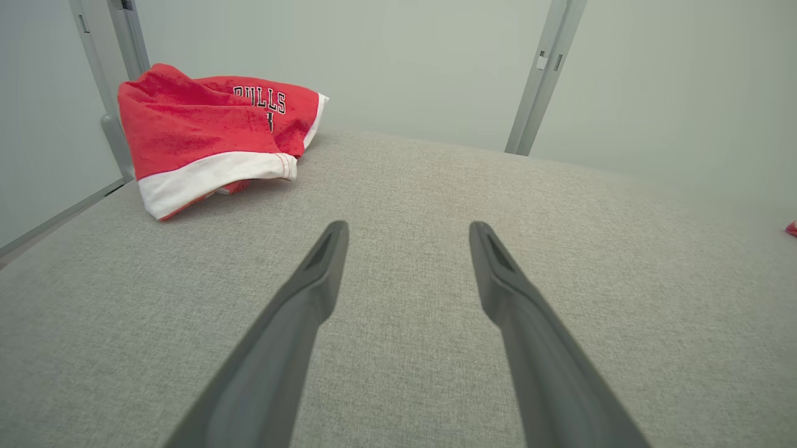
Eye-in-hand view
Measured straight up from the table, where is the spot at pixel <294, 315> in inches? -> 5.0 inches.
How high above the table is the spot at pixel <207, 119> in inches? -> 2.1 inches.
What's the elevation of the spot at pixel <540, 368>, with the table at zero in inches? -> 5.2 inches.
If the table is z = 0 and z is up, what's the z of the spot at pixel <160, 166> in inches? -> 1.5 inches.
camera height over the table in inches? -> 7.6 inches.
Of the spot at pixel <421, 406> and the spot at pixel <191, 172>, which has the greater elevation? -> The spot at pixel <191, 172>.
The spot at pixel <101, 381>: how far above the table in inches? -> 0.0 inches.
